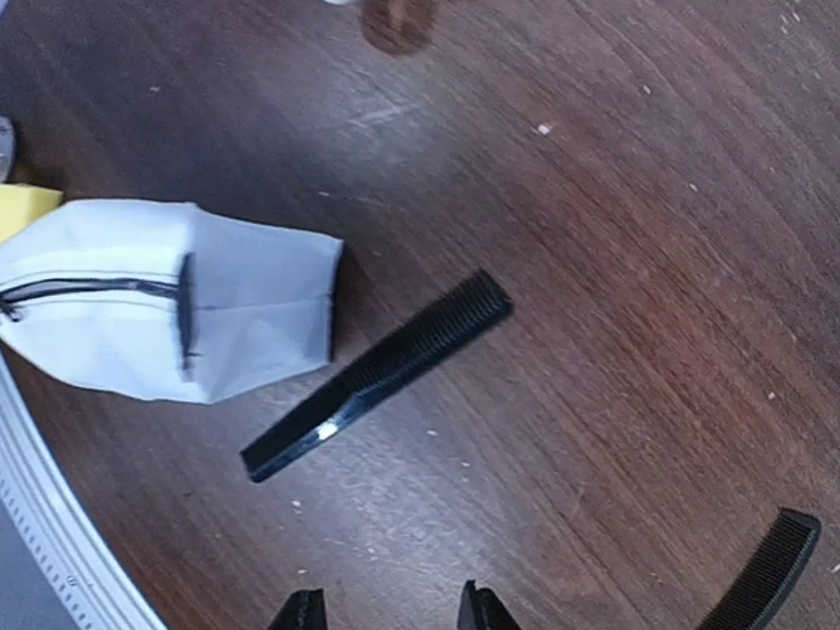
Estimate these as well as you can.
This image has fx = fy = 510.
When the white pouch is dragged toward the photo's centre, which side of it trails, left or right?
Left.
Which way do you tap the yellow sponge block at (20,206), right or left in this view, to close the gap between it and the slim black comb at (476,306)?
Right.
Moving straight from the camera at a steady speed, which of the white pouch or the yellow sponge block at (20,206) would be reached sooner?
The white pouch.
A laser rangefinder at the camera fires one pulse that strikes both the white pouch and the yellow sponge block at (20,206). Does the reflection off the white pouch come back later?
No.
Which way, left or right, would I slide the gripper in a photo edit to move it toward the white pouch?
Left.
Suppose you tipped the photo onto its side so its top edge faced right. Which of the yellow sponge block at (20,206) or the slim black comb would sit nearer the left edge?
The slim black comb.
